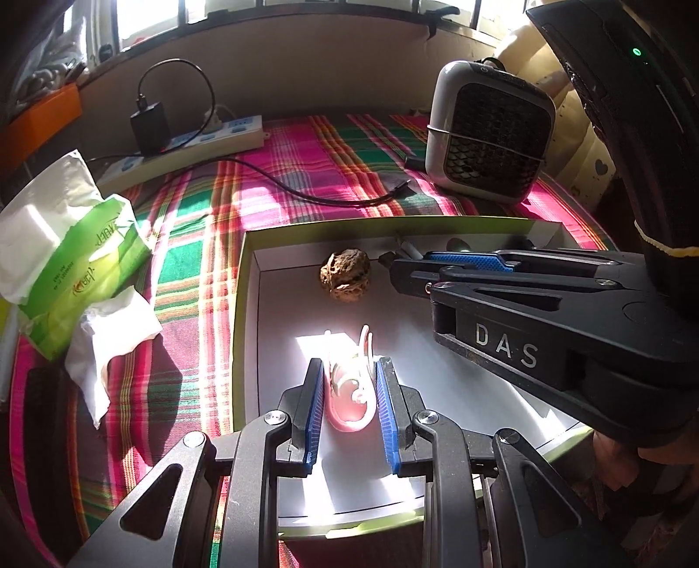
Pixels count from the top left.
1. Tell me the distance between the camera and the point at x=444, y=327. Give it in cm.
8.1
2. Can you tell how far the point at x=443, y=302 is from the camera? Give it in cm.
7.7
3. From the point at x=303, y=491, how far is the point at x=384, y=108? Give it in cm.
54.9
